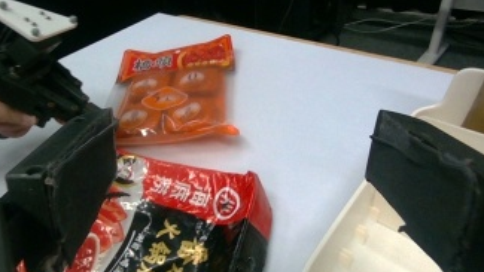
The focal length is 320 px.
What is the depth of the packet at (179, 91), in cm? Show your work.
True size ≈ 16.9 cm
Edge pixels: (111, 99), (225, 86)
Size in pixels = √((225 - 111)² + (99 - 86)²) = 115 px
Depth = focal length · true size / size in pixels = 320 · 16.9 / 115 = 47.0 cm
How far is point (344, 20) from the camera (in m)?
1.89
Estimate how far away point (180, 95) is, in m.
0.42
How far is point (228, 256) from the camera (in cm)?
23.4
